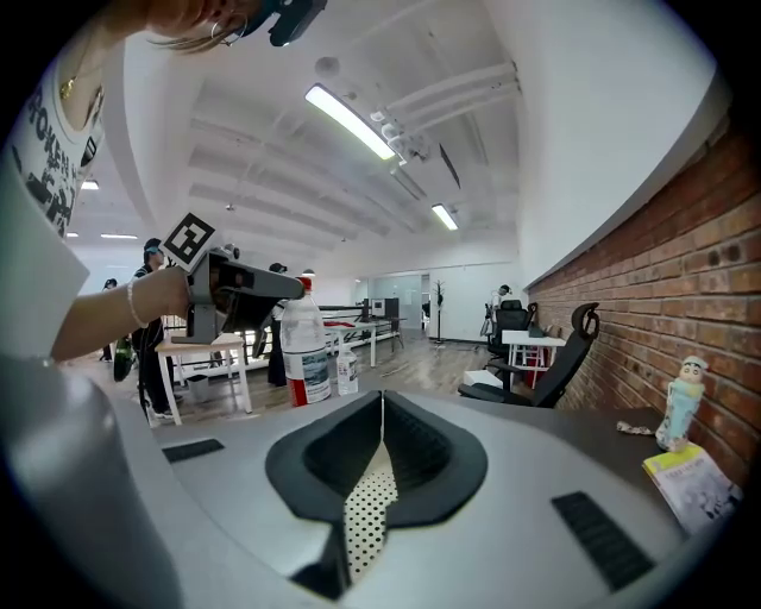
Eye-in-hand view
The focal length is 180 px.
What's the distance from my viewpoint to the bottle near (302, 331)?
8.8in.
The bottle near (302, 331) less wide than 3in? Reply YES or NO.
YES.
